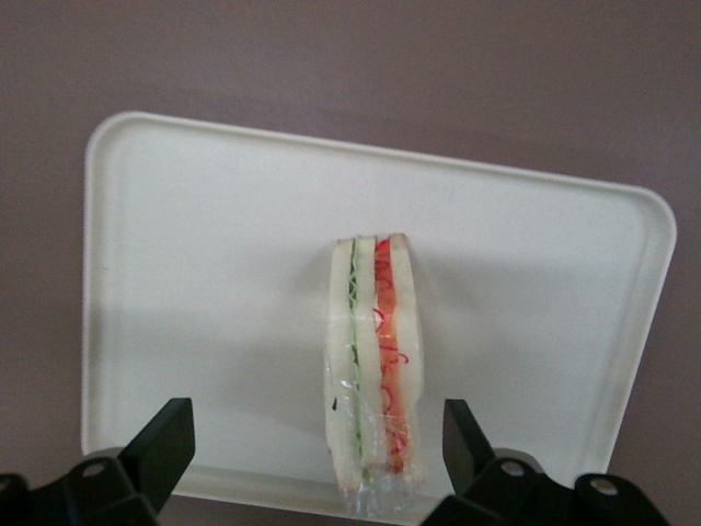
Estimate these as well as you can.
From this photo, how wide is the sandwich? -> 0.052 meters
How much is the distance from the sandwich located at column 372, row 374 to the tray located at column 197, row 285? -> 0.142 meters
The sandwich length? -> 0.144 meters
